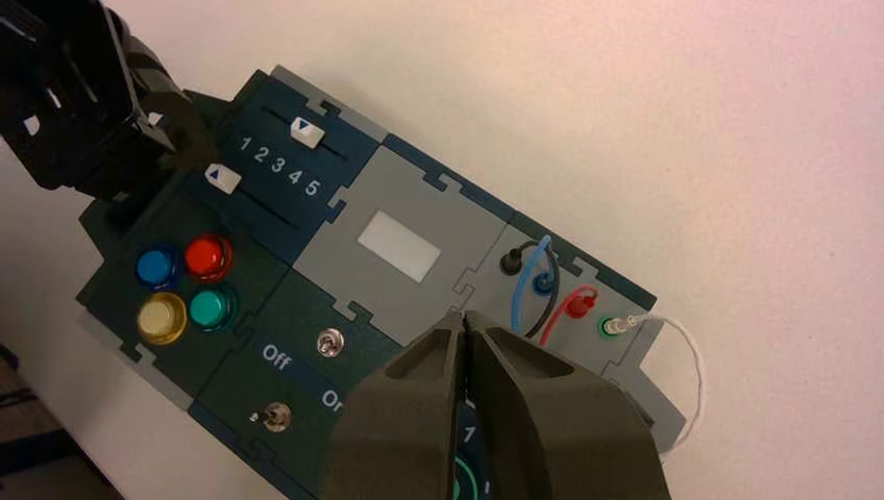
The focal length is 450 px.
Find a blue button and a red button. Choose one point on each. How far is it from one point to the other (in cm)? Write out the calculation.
Blue button: at (154, 263), depth ≈ 28.0 cm
Red button: at (210, 252), depth ≈ 27.8 cm
Offset in the image plane ≈ 3.7 cm
Depth offset = 28.0 - 27.8 = 0.2 cm
Distance = sqrt(offset in the image plane^2 + depth offset^2) = sqrt(3.7^2 + 0.2^2) = 3.7 cm
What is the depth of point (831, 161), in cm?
35.9
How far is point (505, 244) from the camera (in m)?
0.276
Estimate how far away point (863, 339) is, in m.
0.330
